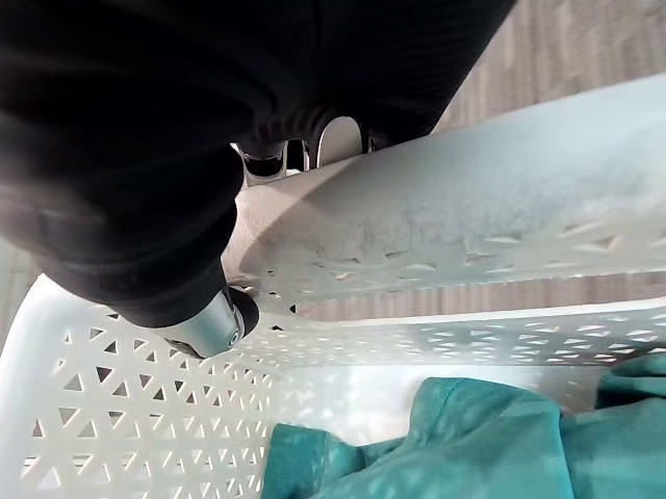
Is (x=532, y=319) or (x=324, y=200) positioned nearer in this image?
(x=324, y=200)

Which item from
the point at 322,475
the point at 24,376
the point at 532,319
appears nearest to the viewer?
the point at 24,376

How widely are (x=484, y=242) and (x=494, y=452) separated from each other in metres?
0.110

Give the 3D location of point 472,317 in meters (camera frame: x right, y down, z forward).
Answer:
(0.068, 0.025, 0.145)

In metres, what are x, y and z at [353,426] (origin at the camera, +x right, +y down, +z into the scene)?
(0.022, 0.128, 0.244)

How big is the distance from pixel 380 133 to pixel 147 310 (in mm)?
65

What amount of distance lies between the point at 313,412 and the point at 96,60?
10.62 inches

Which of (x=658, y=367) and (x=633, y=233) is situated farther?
(x=658, y=367)

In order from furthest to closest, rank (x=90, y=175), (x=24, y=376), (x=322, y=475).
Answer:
(x=322, y=475) > (x=24, y=376) > (x=90, y=175)

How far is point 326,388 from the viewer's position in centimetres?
26.2

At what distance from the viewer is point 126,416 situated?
0.454ft

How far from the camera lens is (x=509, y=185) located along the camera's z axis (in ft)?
0.207

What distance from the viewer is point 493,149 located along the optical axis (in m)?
0.061

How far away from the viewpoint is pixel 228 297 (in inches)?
3.40

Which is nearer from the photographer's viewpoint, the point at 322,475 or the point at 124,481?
the point at 124,481

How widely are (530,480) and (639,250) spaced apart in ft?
0.341

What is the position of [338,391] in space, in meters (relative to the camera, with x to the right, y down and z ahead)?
(0.011, 0.105, 0.257)

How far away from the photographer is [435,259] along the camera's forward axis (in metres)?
0.079

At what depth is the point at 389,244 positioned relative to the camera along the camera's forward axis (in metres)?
0.078

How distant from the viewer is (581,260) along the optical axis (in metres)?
0.072

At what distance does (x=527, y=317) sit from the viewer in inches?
5.30

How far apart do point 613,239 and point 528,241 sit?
0.053 feet

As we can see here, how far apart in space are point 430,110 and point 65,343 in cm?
14.1
